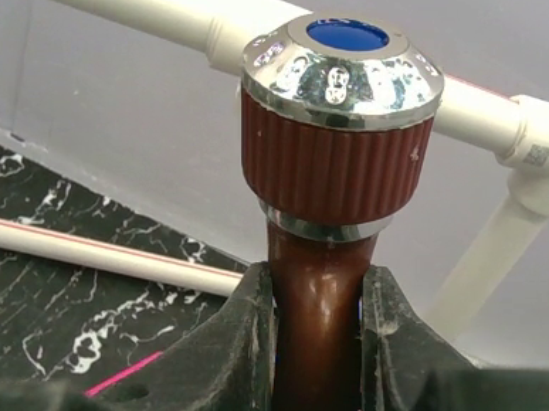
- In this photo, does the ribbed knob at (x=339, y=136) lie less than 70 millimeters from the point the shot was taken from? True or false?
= False
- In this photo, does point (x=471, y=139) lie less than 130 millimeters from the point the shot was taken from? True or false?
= False
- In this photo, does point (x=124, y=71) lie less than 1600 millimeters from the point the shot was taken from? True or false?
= True
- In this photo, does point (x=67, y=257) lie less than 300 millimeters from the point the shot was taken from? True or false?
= False
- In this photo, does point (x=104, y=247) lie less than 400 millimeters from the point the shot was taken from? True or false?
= False
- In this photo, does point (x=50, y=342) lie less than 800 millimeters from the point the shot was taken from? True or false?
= True
